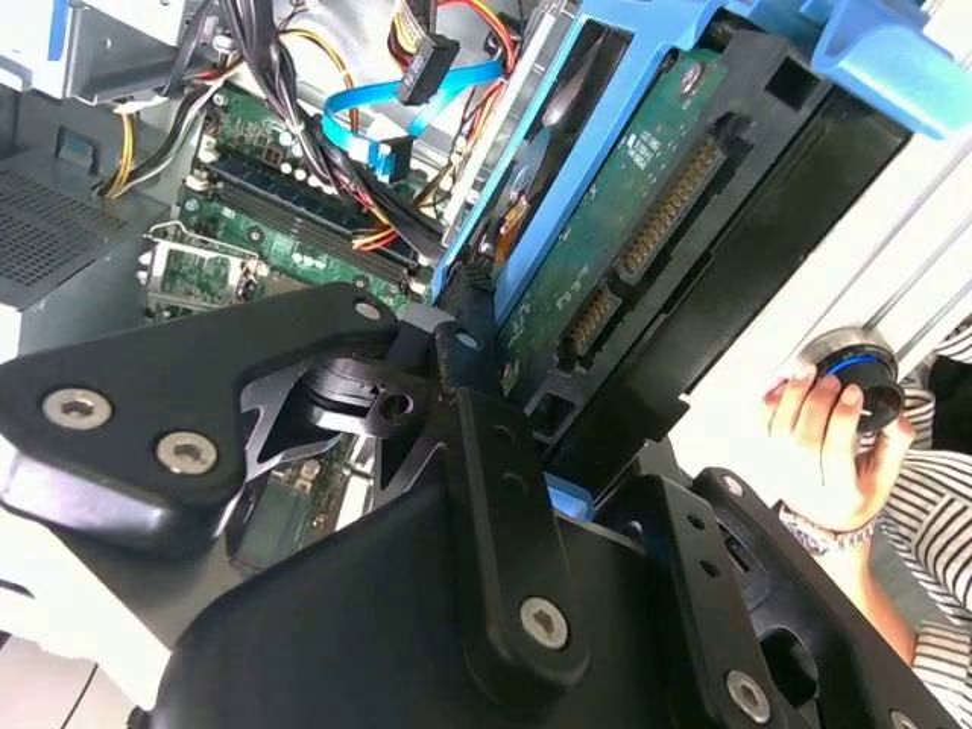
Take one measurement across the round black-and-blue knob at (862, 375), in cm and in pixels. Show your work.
Physical size ≈ 7.4 cm
Opposite edges: (827, 333), (896, 415)
Size in pixels = √((896 - 827)² + (415 - 333)²) = 107 px
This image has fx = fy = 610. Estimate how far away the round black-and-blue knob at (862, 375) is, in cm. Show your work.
Distance from the camera = focal length × physical size / size in pixels = 610 × 7.4 / 107 = 42.2 cm
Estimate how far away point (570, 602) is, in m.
0.067
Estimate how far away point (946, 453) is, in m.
0.662
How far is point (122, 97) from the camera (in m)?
0.272
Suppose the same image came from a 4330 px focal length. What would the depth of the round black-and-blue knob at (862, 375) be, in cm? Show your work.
Distance from the camera = focal length × physical size / size in pixels = 4330 × 7.4 / 107 = 299.5 cm
